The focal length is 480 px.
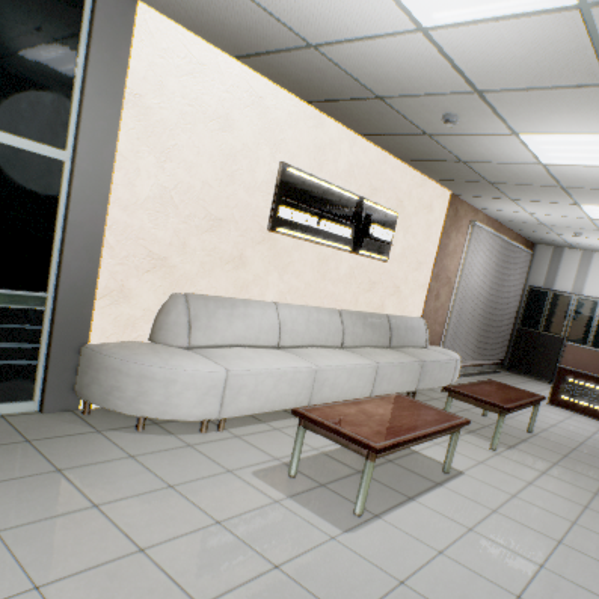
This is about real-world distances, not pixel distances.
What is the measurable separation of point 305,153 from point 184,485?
151 inches

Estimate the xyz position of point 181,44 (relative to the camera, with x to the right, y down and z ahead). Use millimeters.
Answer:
(-965, -2110, 4301)

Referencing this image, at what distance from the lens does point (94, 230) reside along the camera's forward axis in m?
4.02

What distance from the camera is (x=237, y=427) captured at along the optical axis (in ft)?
14.6

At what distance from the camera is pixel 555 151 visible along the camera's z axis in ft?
16.5

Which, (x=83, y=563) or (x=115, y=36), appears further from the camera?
(x=115, y=36)

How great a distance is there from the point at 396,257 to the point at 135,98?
4465mm

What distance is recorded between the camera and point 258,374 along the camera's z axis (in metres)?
4.42

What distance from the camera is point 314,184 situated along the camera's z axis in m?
5.72

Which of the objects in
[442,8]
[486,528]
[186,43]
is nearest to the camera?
[442,8]

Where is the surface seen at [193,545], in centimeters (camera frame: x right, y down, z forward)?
(-57, 135, 257)

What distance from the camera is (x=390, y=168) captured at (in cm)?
684

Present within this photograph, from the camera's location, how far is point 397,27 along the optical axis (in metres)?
3.40

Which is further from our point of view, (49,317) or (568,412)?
(568,412)

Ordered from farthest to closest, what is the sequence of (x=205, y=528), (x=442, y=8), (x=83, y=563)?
(x=442, y=8)
(x=205, y=528)
(x=83, y=563)

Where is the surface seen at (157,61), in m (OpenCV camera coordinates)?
(-1.13, -1.92, 4.18)

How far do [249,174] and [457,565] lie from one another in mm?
3963

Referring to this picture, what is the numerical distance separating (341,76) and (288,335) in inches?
106

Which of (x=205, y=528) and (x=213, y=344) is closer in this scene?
(x=205, y=528)

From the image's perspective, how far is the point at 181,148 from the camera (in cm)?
448

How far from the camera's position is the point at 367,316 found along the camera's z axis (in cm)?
687

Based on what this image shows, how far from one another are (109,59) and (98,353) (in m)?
2.24

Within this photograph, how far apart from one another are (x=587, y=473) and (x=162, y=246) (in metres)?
5.07
